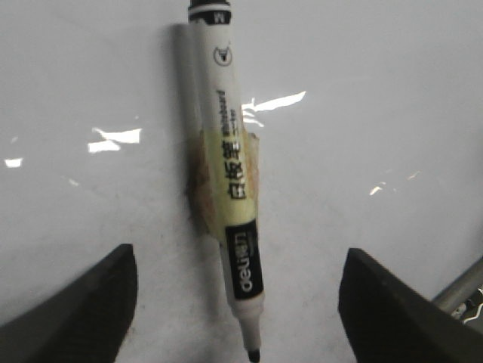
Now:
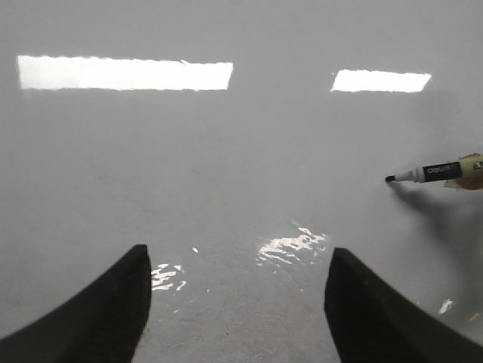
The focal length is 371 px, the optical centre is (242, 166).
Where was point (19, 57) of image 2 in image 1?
out of view
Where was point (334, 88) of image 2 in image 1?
out of view
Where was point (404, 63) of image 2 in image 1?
out of view
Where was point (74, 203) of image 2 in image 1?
out of view
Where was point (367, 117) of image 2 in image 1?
out of view
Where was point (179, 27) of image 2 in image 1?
out of view
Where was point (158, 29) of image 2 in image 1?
out of view
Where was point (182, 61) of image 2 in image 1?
out of view
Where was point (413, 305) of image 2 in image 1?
on the gripper
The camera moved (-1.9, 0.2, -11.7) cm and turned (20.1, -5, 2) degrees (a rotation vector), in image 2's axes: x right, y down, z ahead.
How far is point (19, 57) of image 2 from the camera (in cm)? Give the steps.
In image 1: out of view, so can't triangulate
Depth by eye ≈ 21.0 cm
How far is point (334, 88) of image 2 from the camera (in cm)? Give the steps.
In image 1: out of view, so can't triangulate
Depth by eye ≈ 32.0 cm
